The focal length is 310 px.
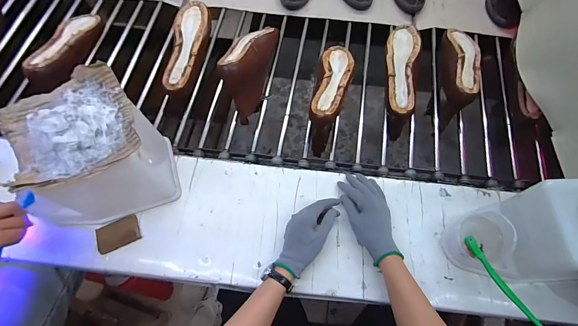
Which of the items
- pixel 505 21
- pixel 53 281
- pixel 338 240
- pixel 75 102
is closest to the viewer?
pixel 75 102

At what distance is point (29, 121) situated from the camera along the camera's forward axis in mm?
443

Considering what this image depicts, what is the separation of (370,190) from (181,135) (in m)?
0.433

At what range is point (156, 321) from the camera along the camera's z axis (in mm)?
1226

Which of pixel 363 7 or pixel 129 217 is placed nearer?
pixel 129 217

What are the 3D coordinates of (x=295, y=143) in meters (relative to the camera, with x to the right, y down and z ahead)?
(0.021, -0.053, 0.867)

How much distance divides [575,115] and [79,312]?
1.383m

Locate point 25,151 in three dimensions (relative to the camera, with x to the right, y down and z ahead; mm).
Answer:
(-373, -15, 472)

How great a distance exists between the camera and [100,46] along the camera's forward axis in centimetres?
85.3

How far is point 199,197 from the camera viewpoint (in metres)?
0.609

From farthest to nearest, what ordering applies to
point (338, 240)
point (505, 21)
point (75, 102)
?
point (505, 21) → point (338, 240) → point (75, 102)

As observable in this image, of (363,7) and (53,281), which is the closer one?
(53,281)

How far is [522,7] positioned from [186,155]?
2.849ft

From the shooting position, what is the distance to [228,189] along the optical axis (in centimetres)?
61.5

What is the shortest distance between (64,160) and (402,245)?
0.551m

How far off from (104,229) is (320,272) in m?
0.398

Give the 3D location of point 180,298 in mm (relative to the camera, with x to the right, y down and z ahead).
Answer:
(-431, 546, 1255)

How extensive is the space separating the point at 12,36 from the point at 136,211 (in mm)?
654

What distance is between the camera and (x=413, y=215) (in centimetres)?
57.1

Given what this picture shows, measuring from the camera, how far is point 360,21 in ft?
2.768

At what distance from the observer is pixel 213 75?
2.462 feet

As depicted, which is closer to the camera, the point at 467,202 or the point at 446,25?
the point at 467,202

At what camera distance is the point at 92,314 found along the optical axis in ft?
3.166
